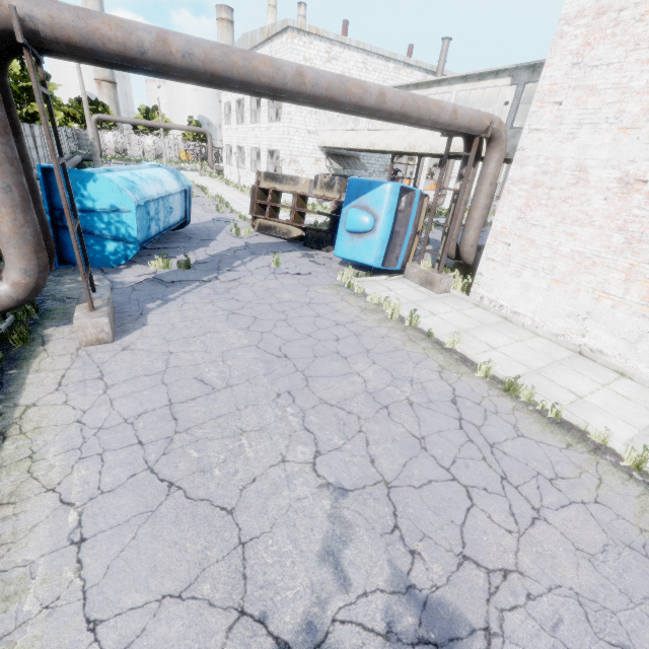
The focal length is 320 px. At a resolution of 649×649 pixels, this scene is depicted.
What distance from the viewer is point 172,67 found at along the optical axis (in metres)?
5.41

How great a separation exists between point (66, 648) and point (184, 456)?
1962 mm

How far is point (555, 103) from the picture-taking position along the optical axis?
8102 mm

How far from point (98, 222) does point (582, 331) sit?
1372 centimetres

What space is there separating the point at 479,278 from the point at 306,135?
2008 cm

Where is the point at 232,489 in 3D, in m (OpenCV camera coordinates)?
(-1.15, 2.07, 4.08)

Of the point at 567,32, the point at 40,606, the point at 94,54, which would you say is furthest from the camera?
the point at 567,32

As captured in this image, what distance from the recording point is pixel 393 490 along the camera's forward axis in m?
4.30

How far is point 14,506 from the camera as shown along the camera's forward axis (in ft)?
11.9

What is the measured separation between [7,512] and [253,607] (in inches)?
115

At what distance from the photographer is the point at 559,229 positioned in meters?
8.43

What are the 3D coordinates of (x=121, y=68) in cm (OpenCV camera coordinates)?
(-361, -455, 577)

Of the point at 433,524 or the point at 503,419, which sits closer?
the point at 433,524

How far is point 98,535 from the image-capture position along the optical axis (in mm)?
3461

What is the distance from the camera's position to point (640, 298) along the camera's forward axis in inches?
286

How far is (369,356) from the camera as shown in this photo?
719cm

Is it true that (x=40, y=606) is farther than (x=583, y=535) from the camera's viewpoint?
No

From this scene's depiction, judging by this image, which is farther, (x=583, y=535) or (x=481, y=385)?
(x=481, y=385)

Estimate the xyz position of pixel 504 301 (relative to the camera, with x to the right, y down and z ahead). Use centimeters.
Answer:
(554, -70, 998)

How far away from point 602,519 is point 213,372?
20.5 feet

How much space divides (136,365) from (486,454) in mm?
6240

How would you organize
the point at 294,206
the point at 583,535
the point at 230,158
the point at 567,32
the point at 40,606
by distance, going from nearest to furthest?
the point at 40,606, the point at 583,535, the point at 567,32, the point at 294,206, the point at 230,158

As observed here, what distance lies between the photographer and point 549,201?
8.53 m
